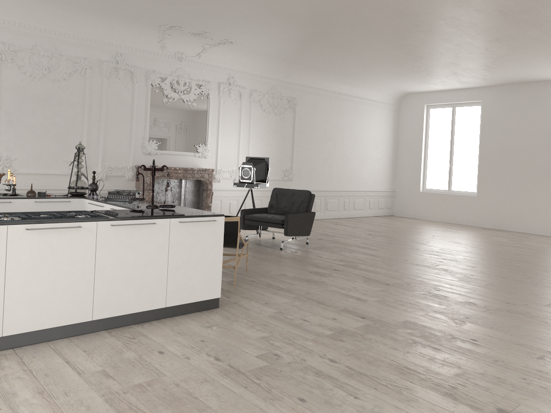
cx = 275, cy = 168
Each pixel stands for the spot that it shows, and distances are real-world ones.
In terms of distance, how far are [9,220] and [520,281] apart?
19.8 ft

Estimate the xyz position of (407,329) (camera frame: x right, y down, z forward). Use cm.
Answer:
(115, 140, 415)

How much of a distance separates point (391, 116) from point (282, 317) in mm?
11398

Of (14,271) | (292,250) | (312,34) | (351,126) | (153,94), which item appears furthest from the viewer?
(351,126)

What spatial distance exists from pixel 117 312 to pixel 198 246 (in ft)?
2.86

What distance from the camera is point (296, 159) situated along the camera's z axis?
12.0m

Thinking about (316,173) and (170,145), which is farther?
(316,173)

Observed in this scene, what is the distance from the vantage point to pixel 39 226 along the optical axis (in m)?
3.39

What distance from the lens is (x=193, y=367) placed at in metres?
3.16

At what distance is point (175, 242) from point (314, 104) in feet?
28.9

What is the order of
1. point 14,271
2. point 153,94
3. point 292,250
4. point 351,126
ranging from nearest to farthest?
point 14,271 → point 292,250 → point 153,94 → point 351,126

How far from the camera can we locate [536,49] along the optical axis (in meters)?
8.96

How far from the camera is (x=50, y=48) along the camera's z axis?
803cm

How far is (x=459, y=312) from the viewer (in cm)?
473

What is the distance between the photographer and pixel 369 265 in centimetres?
684

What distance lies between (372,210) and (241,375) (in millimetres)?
11586

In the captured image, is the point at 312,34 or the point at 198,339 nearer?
the point at 198,339

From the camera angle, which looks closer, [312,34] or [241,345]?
[241,345]

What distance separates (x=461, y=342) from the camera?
12.8 ft

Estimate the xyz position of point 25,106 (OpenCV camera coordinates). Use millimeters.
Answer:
(-4116, -1015, 7816)

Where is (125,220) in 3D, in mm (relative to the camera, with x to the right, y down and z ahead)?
(-1211, 418, 3843)

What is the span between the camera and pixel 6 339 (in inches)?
129

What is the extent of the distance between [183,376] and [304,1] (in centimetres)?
562
